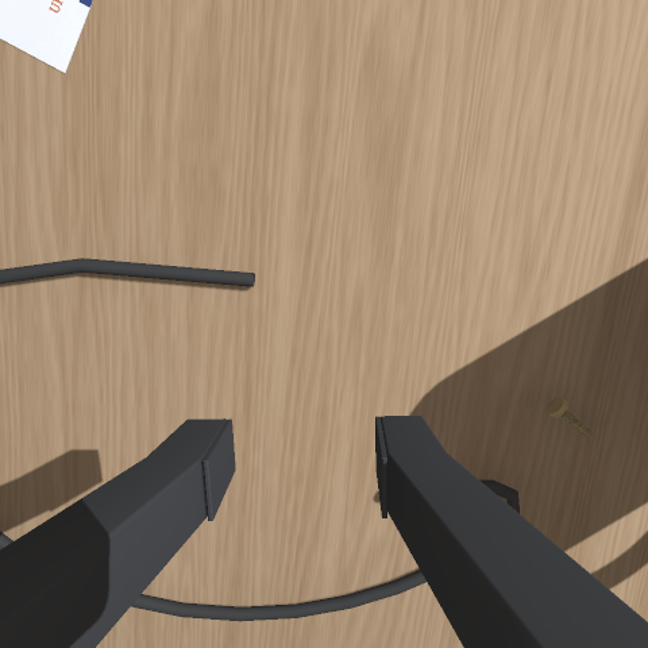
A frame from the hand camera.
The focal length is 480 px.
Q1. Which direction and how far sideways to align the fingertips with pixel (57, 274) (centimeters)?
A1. Left 8.6cm

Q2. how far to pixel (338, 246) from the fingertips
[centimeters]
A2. Around 7.7cm

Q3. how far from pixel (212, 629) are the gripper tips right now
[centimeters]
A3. Around 13.4cm

